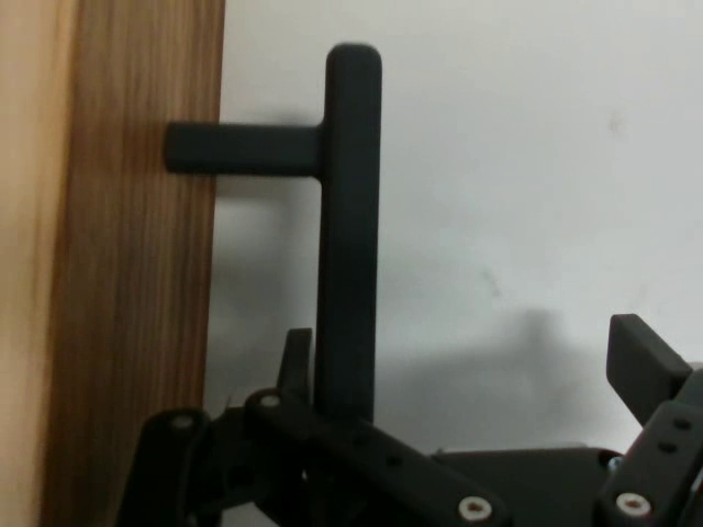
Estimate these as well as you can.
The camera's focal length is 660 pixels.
Point (389, 421) and point (452, 115): distance (inches)?

about 3.9 inches

Point (527, 331) and point (623, 506): distance (inches)?

about 4.5 inches

Point (447, 153) and point (415, 325): distance (inches)?

about 2.2 inches

What distance is point (623, 506) from the camera at (inches)?

about 3.6 inches

